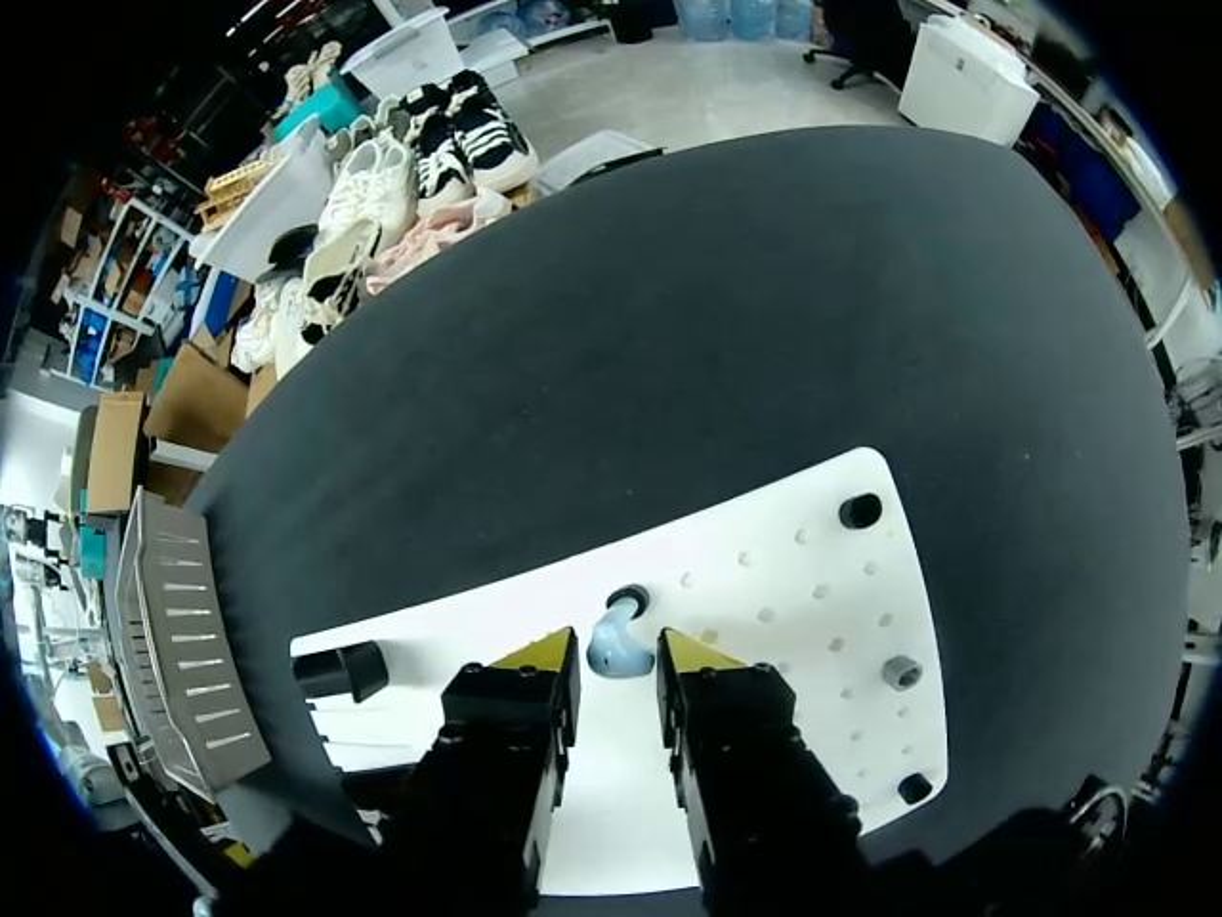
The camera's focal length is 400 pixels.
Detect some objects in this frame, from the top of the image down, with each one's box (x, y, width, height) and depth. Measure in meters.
1. white storage box: [535, 130, 122, 67], 1.074 m
2. white sneaker: [363, 134, 53, 118], 0.475 m
3. white perforated board: [290, 449, 657, 445], 0.118 m

